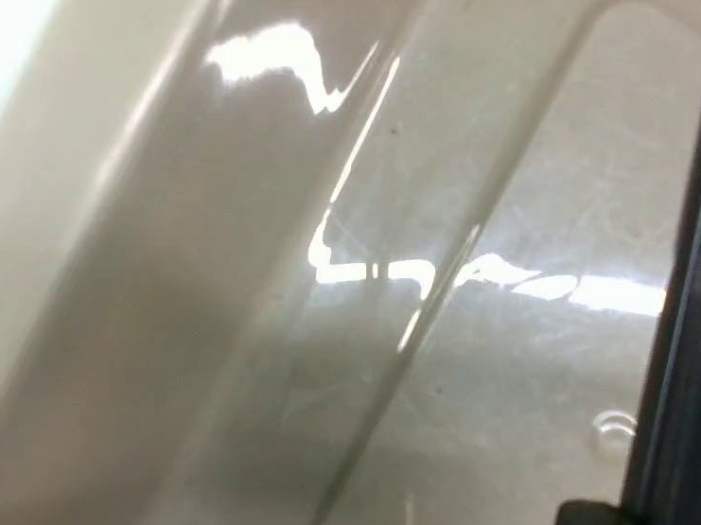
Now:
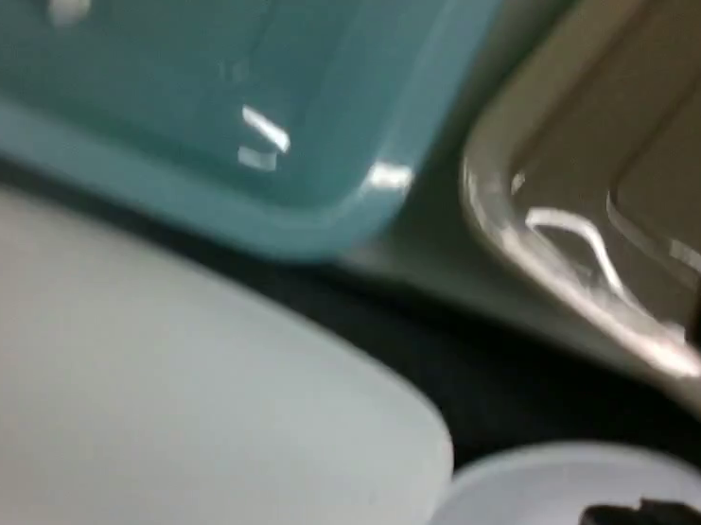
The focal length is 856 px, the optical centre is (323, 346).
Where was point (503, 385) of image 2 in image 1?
out of view
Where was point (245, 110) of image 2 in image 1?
out of view
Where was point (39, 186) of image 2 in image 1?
out of view
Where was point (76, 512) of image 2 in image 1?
out of view
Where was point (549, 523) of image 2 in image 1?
out of view
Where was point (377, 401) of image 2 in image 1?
out of view
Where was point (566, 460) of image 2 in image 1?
out of view
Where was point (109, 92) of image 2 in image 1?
out of view
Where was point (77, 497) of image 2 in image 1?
out of view
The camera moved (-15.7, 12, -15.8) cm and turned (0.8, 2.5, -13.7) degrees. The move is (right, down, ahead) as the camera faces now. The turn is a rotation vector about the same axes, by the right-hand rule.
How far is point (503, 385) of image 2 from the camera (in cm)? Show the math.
Match in image 1: out of view, so can't triangulate
Estimated depth ≈ 33.5 cm
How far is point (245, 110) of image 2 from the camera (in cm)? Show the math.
Match in image 1: out of view, so can't triangulate
Estimated depth ≈ 32.8 cm
